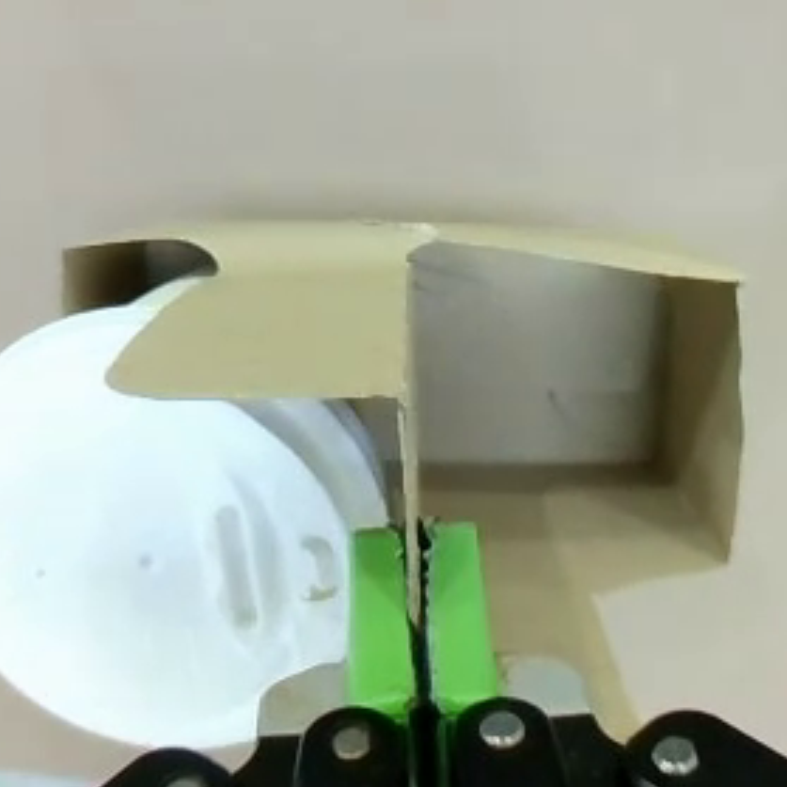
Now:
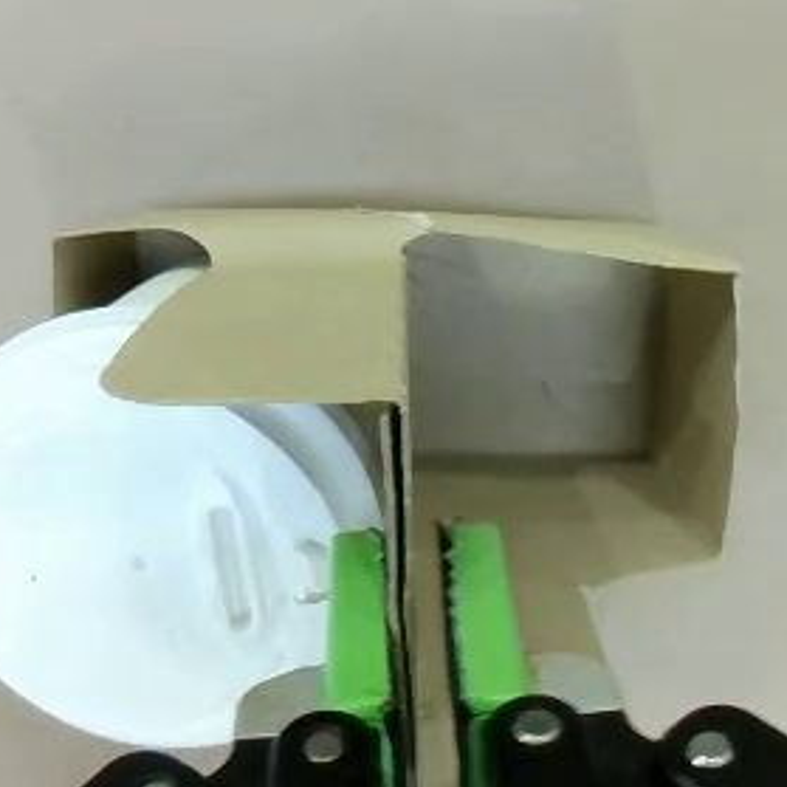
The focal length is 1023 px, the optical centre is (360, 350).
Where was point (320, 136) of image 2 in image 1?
[727, 237]
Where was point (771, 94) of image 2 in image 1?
out of view
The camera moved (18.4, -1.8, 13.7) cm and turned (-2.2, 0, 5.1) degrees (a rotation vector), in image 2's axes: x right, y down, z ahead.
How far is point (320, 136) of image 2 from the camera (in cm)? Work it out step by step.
In image 1: (727, 237)
Lens distortion: too large to triangulate
Depth by eye ≈ 33.1 cm
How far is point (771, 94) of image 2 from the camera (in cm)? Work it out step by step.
In image 1: out of view, so can't triangulate
Depth by eye ≈ 32.3 cm
